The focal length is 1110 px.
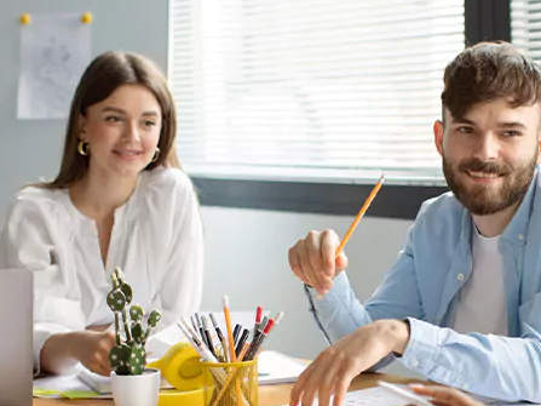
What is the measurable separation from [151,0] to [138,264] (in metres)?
1.74

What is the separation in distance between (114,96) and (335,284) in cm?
92

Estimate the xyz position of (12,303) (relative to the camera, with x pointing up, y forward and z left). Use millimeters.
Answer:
(-155, 1750, 396)

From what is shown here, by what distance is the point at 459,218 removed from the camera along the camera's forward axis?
2.22 metres

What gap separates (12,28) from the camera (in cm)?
410

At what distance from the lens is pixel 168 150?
2866 mm

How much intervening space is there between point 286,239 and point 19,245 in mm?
1595

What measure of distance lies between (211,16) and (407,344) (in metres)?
2.94

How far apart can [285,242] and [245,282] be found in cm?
26

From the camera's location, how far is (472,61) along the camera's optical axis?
6.96 ft

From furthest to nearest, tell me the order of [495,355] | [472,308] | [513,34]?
1. [513,34]
2. [472,308]
3. [495,355]

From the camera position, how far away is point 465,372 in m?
1.71

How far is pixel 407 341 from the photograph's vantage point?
5.54 ft

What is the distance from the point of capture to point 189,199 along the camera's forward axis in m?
2.80

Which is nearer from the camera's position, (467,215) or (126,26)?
(467,215)

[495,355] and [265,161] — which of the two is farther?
[265,161]

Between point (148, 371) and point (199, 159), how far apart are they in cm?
282

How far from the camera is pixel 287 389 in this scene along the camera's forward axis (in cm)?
193

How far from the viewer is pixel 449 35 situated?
3.57m

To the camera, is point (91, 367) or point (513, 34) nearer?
point (91, 367)

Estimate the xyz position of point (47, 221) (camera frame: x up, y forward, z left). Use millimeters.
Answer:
(-42, 2607, 510)

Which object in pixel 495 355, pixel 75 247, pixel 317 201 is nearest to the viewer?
pixel 495 355

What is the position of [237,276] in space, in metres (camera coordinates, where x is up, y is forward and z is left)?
(-0.28, 4.23, 0.12)
